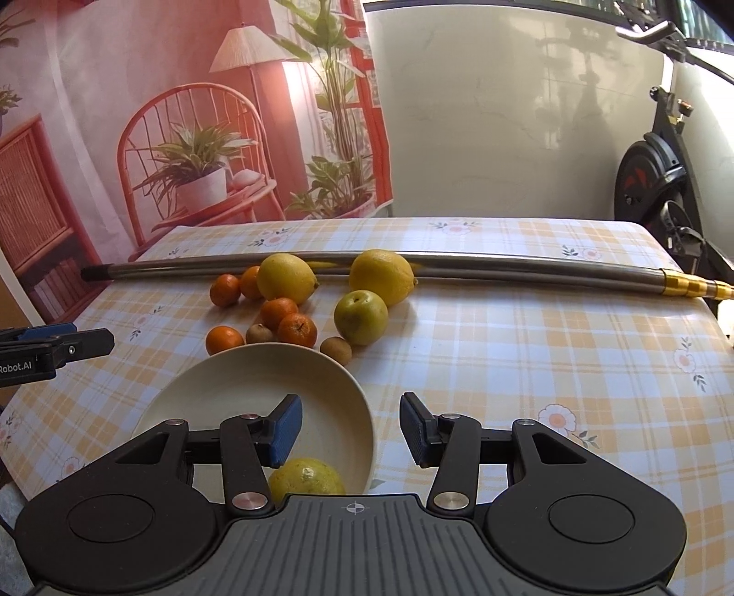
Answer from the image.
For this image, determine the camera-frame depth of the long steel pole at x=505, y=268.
32.3 centimetres.

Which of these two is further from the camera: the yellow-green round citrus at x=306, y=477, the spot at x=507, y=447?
The yellow-green round citrus at x=306, y=477.

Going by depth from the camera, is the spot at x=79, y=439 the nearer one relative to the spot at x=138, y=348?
Yes.

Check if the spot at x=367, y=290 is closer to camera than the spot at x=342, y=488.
No.

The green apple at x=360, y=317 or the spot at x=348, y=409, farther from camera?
The green apple at x=360, y=317.

